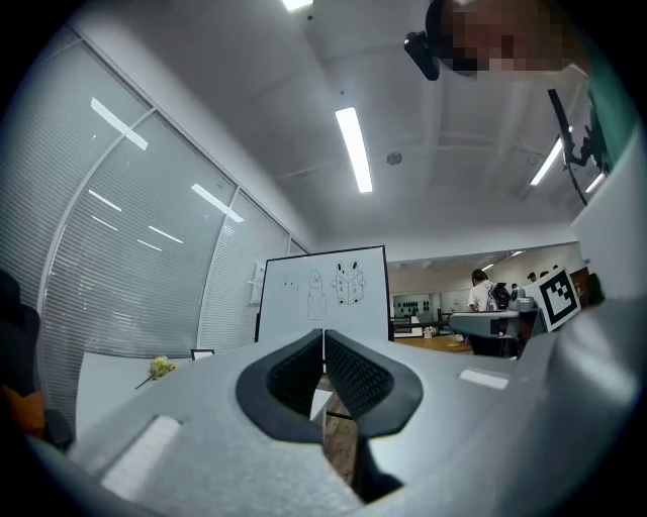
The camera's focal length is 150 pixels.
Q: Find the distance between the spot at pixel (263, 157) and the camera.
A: 1.894 m
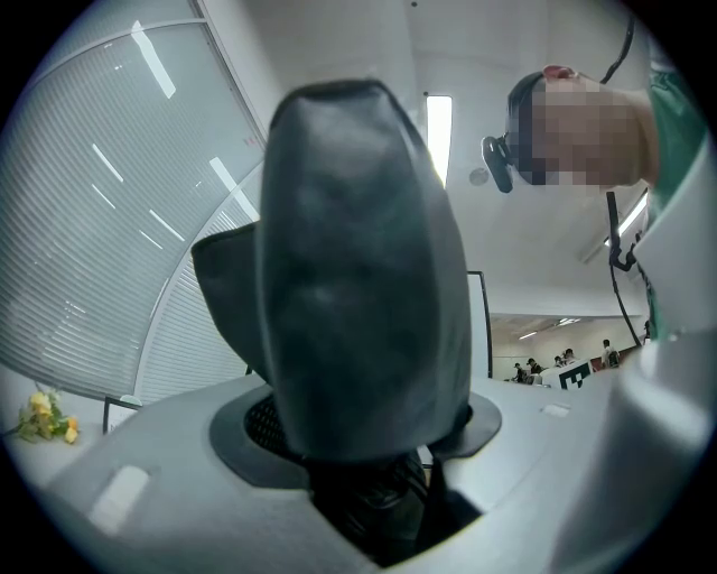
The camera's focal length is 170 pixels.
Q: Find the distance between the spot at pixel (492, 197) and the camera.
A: 1.441 m
